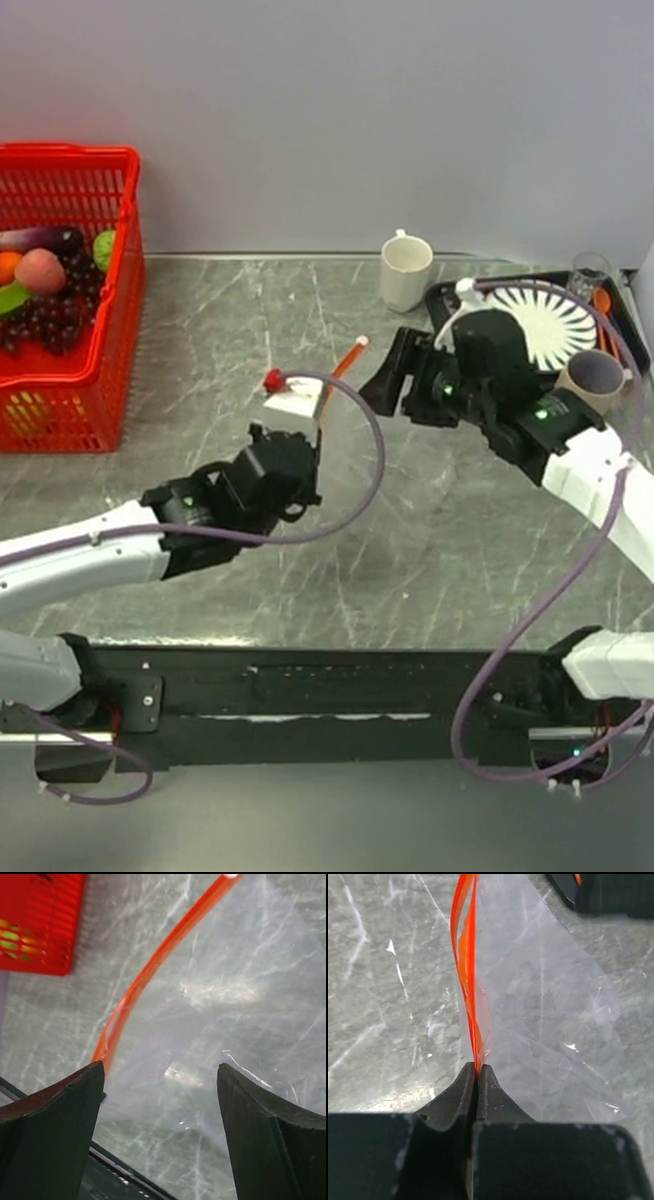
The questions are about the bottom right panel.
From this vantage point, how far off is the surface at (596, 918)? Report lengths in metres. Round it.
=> 0.41m
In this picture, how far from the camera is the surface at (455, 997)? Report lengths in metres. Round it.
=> 0.35m
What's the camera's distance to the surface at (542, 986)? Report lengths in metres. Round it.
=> 0.37m
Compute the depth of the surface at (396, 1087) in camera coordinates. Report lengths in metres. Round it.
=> 0.31m
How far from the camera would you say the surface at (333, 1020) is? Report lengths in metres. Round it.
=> 0.33m
